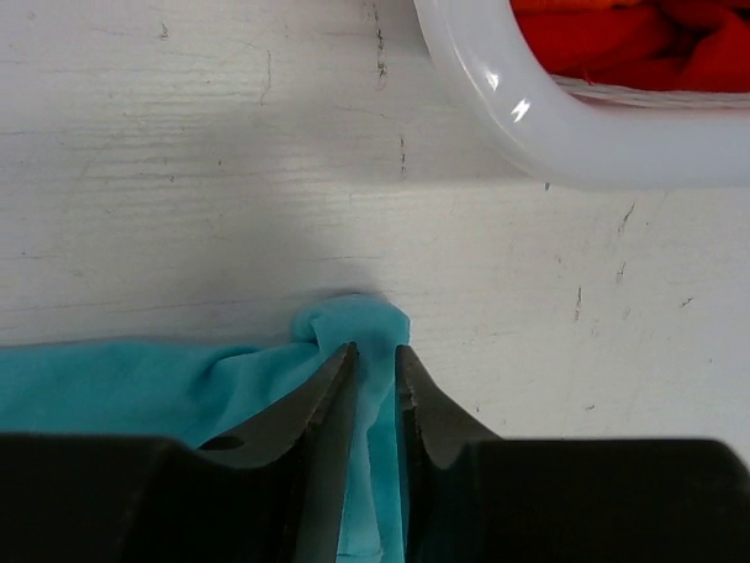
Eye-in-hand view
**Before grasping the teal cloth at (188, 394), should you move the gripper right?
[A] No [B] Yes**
A

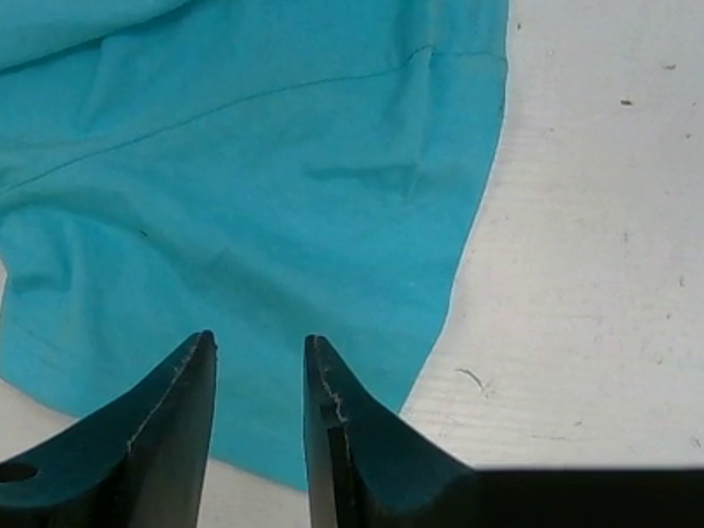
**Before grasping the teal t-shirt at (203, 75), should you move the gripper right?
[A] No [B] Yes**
A

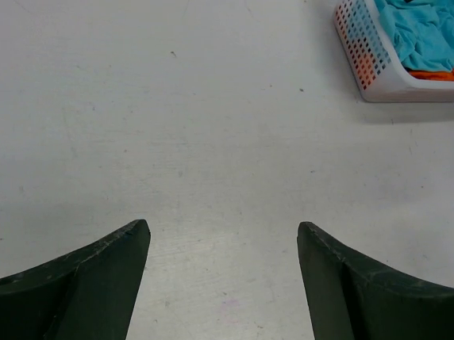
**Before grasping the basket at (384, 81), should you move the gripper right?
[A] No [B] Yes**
B

